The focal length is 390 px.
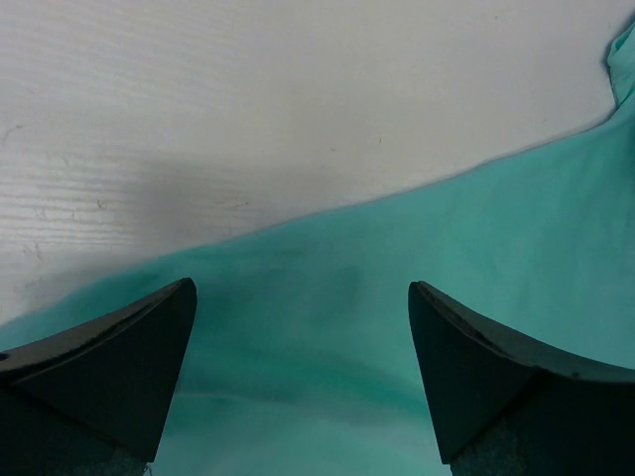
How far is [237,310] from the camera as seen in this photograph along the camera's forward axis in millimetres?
171

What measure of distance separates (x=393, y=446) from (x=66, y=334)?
17.7cm

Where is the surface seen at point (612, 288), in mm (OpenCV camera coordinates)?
(208, 32, 270)

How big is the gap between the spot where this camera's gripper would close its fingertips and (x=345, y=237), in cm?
4.8

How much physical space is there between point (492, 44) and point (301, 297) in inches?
7.14

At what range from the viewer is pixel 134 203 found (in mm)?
158

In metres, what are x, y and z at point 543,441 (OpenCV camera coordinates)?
(0.037, 0.032, 0.062)

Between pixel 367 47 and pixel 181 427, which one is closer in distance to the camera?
pixel 181 427

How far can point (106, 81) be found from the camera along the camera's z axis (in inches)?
5.97

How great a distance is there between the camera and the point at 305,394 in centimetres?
18.4

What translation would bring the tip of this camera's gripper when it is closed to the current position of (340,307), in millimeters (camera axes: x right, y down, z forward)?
(17, 14, 38)

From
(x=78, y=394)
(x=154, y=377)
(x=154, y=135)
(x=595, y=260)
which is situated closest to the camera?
(x=78, y=394)

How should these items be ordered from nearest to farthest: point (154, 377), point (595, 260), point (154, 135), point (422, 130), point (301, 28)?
point (154, 377)
point (154, 135)
point (301, 28)
point (422, 130)
point (595, 260)

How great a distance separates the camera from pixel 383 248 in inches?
7.72

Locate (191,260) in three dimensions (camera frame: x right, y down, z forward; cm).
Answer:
(-5.2, 0.8, 16.5)

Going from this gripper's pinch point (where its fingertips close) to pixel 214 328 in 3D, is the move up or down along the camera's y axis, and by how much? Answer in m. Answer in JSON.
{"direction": "down", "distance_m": 0.020}

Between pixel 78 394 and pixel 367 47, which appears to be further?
pixel 367 47

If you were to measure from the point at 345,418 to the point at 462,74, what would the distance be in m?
0.195

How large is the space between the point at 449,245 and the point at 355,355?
80mm

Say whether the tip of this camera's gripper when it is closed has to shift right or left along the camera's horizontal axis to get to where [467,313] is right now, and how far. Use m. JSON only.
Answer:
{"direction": "right", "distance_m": 0.046}

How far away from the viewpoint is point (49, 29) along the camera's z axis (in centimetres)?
14.4

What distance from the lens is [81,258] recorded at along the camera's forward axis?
5.96 inches

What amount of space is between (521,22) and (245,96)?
17.6cm

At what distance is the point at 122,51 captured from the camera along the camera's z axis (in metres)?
0.153

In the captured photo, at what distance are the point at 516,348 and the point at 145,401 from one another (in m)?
0.095

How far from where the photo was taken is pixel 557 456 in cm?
6.1

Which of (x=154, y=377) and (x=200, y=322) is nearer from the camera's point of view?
(x=154, y=377)
